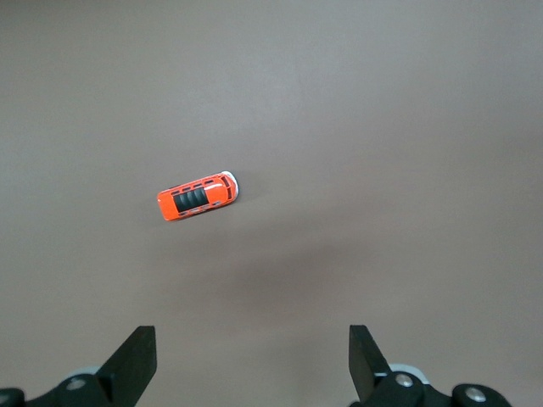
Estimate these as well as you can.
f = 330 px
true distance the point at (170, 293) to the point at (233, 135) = 301 mm
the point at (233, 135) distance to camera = 538 mm
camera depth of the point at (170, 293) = 585 mm
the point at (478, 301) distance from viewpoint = 592 mm
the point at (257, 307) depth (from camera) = 590 mm
